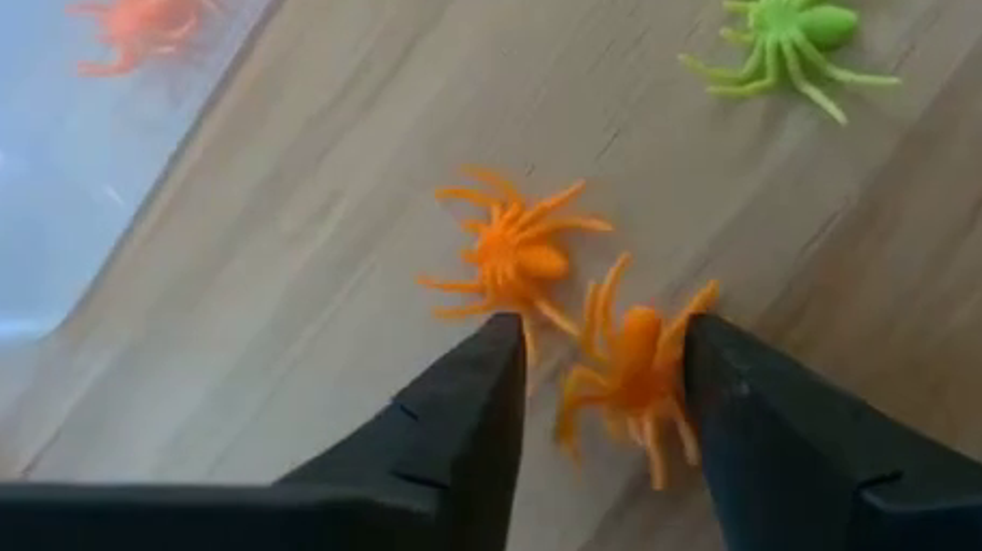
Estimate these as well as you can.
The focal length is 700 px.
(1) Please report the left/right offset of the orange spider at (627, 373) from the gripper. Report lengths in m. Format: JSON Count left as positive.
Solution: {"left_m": -0.002}
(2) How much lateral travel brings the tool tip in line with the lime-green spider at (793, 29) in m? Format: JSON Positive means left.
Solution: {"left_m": -0.027}
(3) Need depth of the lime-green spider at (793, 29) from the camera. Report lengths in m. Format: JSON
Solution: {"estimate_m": 0.106}
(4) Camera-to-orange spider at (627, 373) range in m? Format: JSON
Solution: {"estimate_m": 0.113}
